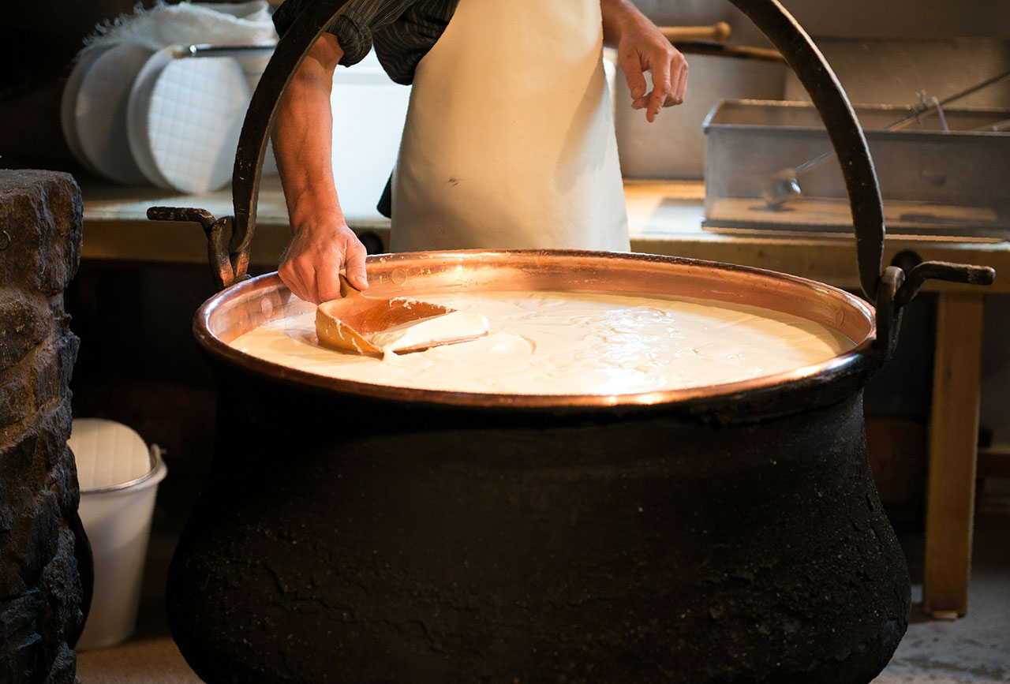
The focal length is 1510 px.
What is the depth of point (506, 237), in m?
2.340
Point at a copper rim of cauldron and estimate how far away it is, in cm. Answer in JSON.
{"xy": [551, 274], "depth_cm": 211.7}
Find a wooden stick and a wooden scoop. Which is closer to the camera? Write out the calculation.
Wooden stick: pixel (698, 32), depth ≈ 321.2 cm
Wooden scoop: pixel (385, 319), depth ≈ 191.7 cm
Comparison: 191.7 < 321.2
Closer to the camera: wooden scoop
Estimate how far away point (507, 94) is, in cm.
229.3
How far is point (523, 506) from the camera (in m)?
1.544
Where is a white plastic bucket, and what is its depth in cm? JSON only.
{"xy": [115, 521], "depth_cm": 277.3}
